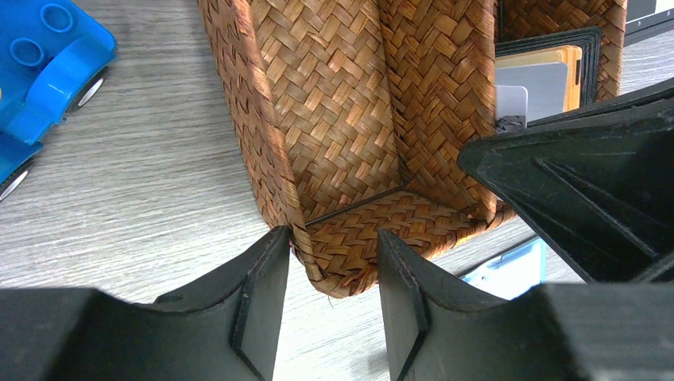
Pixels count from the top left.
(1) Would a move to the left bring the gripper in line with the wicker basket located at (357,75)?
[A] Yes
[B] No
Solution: [B]
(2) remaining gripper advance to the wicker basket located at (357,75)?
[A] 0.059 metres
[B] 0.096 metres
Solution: [B]
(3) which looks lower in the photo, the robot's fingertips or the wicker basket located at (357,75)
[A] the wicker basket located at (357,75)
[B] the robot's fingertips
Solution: [B]
